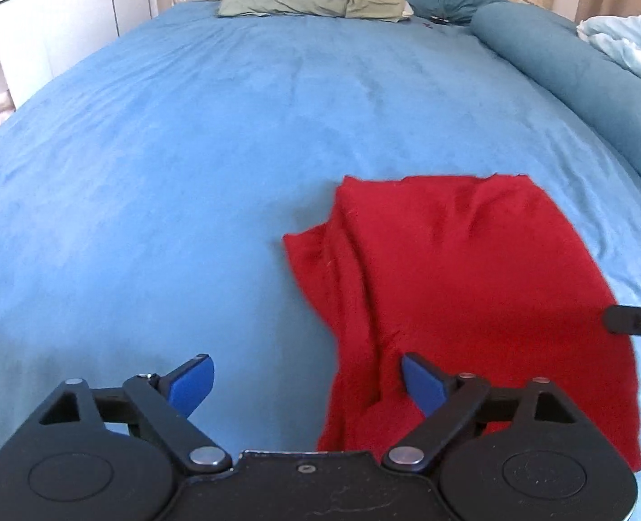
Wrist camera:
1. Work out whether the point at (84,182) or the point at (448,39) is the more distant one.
point at (448,39)
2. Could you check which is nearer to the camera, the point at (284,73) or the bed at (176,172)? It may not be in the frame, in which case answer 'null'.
bed at (176,172)
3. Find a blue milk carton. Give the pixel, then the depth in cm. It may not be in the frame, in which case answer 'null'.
null
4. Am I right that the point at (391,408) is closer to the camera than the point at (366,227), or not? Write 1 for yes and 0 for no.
1
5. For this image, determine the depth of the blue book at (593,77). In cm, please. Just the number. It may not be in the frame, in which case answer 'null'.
null
